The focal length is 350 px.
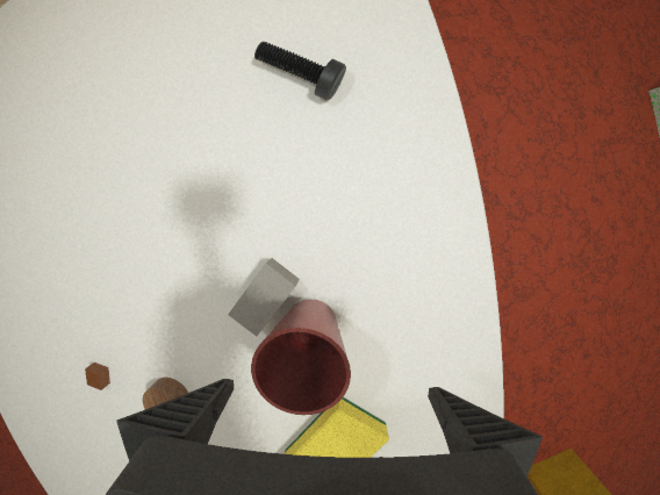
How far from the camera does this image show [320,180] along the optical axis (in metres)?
0.320

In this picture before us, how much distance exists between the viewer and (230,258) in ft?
1.086

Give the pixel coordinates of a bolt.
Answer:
(303,69)

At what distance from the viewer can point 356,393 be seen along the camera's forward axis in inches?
13.63

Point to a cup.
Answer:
(302, 361)

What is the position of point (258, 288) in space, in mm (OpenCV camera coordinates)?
(-63, 36, 303)

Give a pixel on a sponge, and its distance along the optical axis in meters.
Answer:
(342,433), 0.318 meters

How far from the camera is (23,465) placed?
3.971ft

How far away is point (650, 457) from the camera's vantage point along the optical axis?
1116 millimetres

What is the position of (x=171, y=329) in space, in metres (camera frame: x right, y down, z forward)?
(-0.171, 0.088, 0.342)

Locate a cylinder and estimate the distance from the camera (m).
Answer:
(163, 392), 0.324 m

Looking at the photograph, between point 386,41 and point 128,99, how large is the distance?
278 mm

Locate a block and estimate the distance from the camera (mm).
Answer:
(264, 296), 303 mm

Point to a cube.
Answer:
(98, 375)

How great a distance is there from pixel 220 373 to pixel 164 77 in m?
0.321

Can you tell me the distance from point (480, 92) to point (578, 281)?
0.726 m

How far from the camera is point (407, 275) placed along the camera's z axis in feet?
1.080

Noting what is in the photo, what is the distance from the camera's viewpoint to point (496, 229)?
0.988 metres

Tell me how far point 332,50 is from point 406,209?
172 mm

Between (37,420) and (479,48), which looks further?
(479,48)

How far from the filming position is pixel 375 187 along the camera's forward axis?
32.0 centimetres

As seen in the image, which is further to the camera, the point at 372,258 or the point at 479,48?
the point at 479,48

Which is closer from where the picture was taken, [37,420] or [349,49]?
[349,49]
